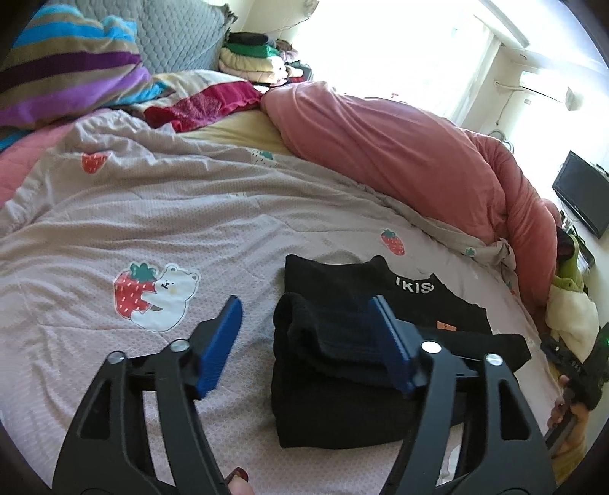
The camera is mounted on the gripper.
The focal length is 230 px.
- Any idea how far pixel x=448, y=110 is from pixel x=416, y=211 (inches)? No need to be exact. Don't use digits.
- one hundred eleven inches
- Nearer to camera: pixel x=195, y=176, or pixel x=265, y=440?
- pixel x=265, y=440
- how far is pixel x=199, y=224 from pixel x=195, y=176 in real life
In inches, please. No need to be exact. Don't use digits.
- four inches
